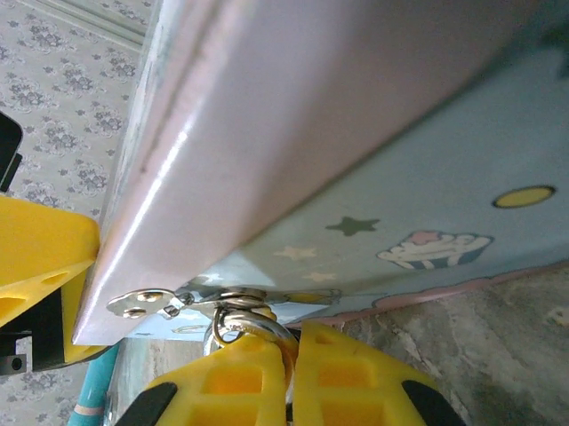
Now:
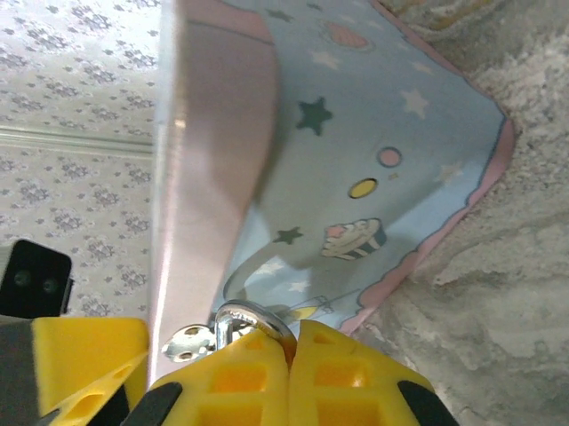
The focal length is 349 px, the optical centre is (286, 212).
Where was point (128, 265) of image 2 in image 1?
[89, 163]
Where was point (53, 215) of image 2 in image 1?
[10, 82]
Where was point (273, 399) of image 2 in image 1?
on the gripper
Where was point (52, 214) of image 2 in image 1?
[8, 80]
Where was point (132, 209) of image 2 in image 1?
[106, 102]
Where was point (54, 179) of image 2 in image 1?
[18, 40]
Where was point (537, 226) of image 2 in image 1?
out of view
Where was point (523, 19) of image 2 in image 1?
out of view
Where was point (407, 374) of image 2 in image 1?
on the gripper
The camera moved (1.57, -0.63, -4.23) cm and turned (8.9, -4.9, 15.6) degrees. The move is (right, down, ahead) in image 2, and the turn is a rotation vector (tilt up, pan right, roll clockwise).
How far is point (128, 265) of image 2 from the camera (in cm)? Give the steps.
Match in image 1: (89, 163)
Lens distortion: small
Without the rotation = (89, 163) rotated by (-8.9, 4.9, -15.6) degrees = (128, 266)
Disparity in y = 266 − 265 = 1 px, too small to triangulate
Estimated depth ≈ 69.8 cm
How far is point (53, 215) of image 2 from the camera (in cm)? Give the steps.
Match in image 1: (10, 82)
Lens distortion: small
Without the rotation = (10, 82) rotated by (-8.9, 4.9, -15.6) degrees = (47, 213)
Disparity in x = 47 − 53 = -6 px, too small to triangulate
Estimated depth ≈ 68.0 cm
